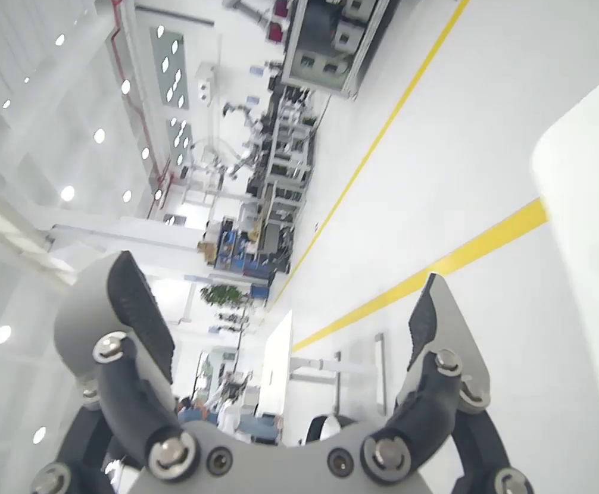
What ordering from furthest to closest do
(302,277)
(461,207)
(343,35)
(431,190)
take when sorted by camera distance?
(302,277)
(343,35)
(431,190)
(461,207)

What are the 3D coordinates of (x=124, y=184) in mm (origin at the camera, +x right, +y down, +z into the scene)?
(-5920, -2146, 9290)

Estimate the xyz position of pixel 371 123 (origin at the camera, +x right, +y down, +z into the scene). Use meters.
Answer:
(0.683, -1.168, 2.769)

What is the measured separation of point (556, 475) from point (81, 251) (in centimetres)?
826.6

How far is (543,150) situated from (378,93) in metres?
2.700

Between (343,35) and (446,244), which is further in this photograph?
(343,35)

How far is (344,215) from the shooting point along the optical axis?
3027 millimetres

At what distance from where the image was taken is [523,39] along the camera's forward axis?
1.217 metres

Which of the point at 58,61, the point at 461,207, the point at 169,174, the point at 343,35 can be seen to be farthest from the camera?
the point at 169,174

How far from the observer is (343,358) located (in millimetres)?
2329

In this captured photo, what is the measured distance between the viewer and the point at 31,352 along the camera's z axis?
719.6cm

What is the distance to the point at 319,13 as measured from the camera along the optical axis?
9.654 ft

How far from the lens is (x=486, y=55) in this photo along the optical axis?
1.435 metres

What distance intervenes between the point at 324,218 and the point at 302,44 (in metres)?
1.914

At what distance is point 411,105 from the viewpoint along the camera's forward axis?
6.895ft

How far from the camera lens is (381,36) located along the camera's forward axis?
115.32 inches

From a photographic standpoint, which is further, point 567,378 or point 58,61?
point 58,61

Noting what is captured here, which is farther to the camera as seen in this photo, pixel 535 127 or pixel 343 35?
pixel 343 35

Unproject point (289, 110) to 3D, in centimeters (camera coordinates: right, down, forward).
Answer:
(-19.2, -249.0, 527.2)

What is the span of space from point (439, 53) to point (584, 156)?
1955 millimetres

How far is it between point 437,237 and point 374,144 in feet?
4.474

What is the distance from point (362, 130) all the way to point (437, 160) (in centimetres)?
148.5

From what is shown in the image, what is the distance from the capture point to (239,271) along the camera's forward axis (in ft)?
20.304
